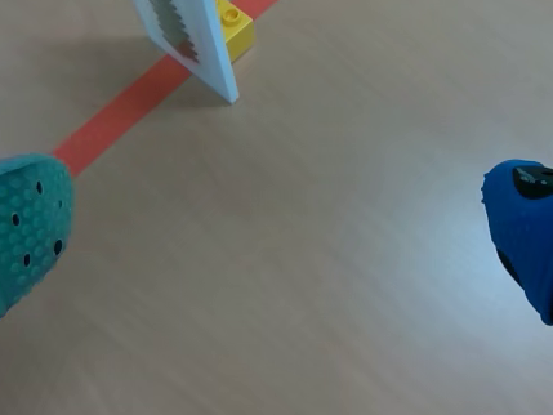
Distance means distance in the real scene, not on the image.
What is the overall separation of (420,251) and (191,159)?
12.7 centimetres

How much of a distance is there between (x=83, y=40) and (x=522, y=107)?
10.00 inches

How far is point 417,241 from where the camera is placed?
246 mm

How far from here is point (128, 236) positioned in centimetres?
26.2

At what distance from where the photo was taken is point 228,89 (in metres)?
0.27

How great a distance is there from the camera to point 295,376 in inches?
9.24

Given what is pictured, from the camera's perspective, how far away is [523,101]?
0.858ft

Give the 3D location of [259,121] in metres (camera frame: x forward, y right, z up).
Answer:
(0.273, -0.009, 0.047)

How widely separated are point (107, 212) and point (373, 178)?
0.448 ft

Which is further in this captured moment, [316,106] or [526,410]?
[316,106]

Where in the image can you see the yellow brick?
(232,26)

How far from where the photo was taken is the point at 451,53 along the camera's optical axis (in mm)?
274

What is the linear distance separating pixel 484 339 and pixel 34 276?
0.647ft

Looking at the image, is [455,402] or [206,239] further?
[206,239]

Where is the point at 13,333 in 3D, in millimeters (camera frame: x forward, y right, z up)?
(254, -123, -59)

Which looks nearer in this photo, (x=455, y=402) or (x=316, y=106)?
(x=455, y=402)

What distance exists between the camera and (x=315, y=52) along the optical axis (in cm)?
28.2

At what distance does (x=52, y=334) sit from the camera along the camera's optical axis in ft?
0.83
